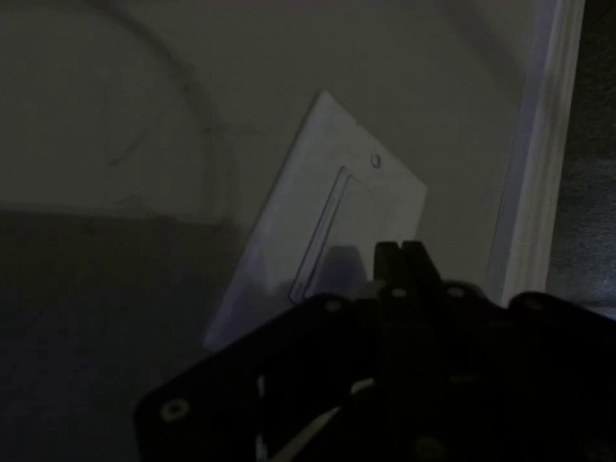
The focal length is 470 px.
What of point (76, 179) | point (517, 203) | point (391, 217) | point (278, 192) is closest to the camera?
point (76, 179)

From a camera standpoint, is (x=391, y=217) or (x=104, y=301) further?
(x=391, y=217)

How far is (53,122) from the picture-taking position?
0.153 meters

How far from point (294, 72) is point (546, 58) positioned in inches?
10.71

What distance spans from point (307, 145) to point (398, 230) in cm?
7.0

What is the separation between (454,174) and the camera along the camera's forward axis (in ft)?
0.972

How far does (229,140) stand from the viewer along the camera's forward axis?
19.4 cm

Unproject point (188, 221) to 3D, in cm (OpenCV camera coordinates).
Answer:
(-4.5, -0.4, 17.8)

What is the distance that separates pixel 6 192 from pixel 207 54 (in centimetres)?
9.2

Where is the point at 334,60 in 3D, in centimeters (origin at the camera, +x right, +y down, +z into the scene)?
(1.4, -8.6, 23.9)

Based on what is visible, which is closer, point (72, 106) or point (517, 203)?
point (72, 106)

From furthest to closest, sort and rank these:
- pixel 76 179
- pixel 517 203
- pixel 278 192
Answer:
pixel 517 203
pixel 278 192
pixel 76 179

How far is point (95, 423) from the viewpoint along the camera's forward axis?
0.488 feet

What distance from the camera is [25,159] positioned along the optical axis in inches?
5.79

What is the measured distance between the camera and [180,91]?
0.601 ft

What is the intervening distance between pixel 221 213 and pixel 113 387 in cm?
7.3

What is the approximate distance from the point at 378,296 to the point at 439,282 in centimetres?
2.2

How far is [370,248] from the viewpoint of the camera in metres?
0.235

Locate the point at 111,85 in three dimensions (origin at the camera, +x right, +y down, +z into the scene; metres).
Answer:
(-0.069, -0.051, 0.167)

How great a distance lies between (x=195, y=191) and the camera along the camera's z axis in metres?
0.181

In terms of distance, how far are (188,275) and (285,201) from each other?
2.15 inches

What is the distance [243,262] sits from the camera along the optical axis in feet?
0.622

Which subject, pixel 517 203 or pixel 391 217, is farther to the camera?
pixel 517 203
